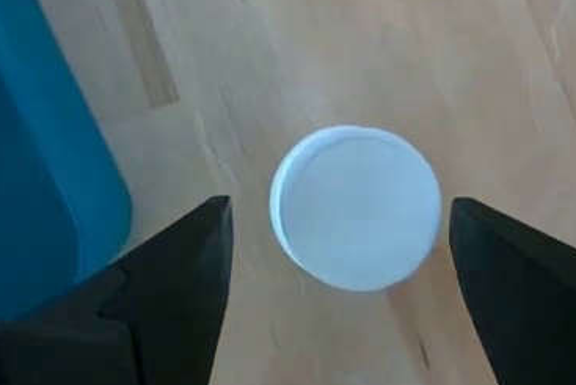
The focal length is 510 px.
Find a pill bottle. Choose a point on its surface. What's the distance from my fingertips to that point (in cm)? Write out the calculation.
Where the fingertips would meet: at (345, 220), depth ≈ 11.0 cm
Pill bottle: at (355, 206), depth ≈ 11.0 cm
Ahead = object depth - fingertip depth = 11.0 - 11.0 = 0.0 cm
Right of the fingertips ≈ 0.2 cm
Down from the fingertips ≈ -0.3 cm
Total distance = sqrt(ahead^2 + right^2 + down^2) = sqrt(0.0^2 + 0.2^2 + (-0.3)^2) = 0.4 cm
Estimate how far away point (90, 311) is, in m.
0.060
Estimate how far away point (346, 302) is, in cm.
17.6
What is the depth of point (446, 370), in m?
0.176
